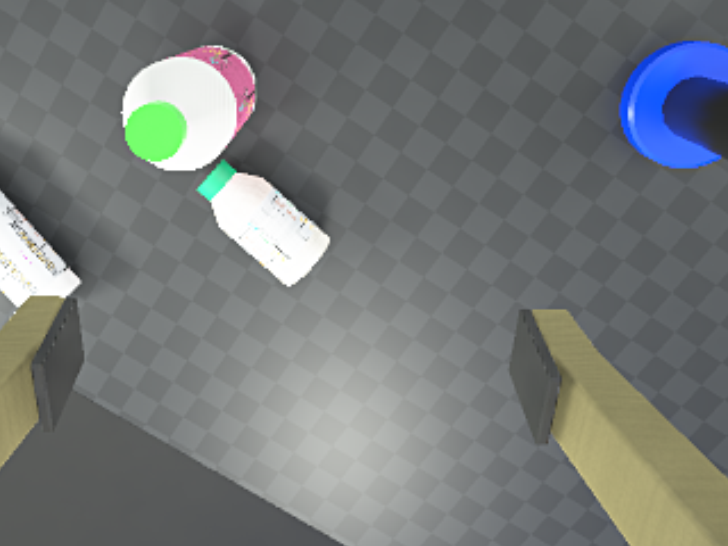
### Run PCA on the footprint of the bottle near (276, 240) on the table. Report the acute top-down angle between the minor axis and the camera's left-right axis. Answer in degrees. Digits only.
42

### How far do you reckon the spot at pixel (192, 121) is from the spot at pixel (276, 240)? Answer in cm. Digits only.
16

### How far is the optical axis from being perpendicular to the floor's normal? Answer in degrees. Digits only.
70

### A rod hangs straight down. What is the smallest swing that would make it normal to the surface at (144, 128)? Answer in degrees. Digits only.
0

